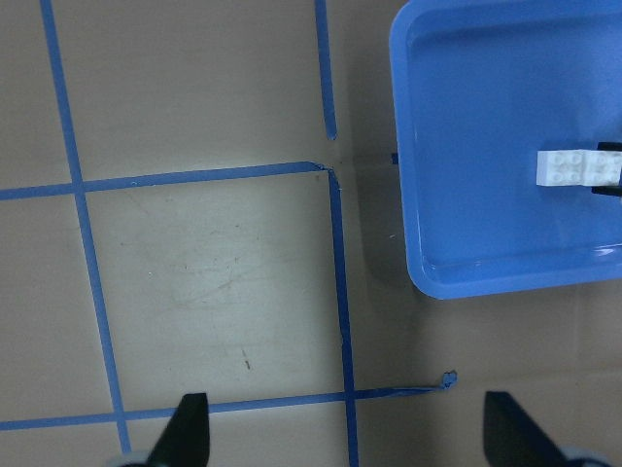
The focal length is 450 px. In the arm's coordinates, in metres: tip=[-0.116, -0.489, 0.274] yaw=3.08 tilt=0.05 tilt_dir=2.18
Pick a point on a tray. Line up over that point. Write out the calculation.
Tray: pixel (486, 145)
Where the gripper would land: (319, 250)
Error right in the image ~ 0.158 m
Error up in the image ~ 0.098 m
Image right, in the arm's axes = (cos(yaw), sin(yaw)) = (cos(3.08), sin(3.08)) = (-0.998, 0.062)
Image up, in the arm's axes = (-sin(yaw), cos(yaw)) = (-0.062, -0.998)
Move = error right * image right + error up * image up = 0.158 * (-0.998, 0.062) + 0.098 * (-0.062, -0.998) = (-0.164, -0.088) m
Goal = tip + move = (-0.116, -0.489) + (-0.164, -0.088) = (-0.280, -0.577) m
Distance to move = sqrt((-0.164)**2 + (-0.088)**2) = 0.186 m
Lined up already (within 0.02 m)? 0.186 >= 0.02, so no
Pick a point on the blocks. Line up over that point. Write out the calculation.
Blocks: pixel (564, 167)
Where the gripper would land: (319, 250)
Error right in the image ~ 0.222 m
Error up in the image ~ 0.077 m
Image right, in the arm's axes = (cos(yaw), sin(yaw)) = (cos(3.08), sin(3.08)) = (-0.998, 0.062)
Image up, in the arm's axes = (-sin(yaw), cos(yaw)) = (-0.062, -0.998)
Move = error right * image right + error up * image up = 0.222 * (-0.998, 0.062) + 0.077 * (-0.062, -0.998) = (-0.226, -0.063) m
Goal = tip + move = (-0.116, -0.489) + (-0.226, -0.063) = (-0.342, -0.552) m
Distance to move = sqrt((-0.226)**2 + (-0.063)**2) = 0.235 m
Lined up already (within 0.02 m)? 0.235 >= 0.02, so no
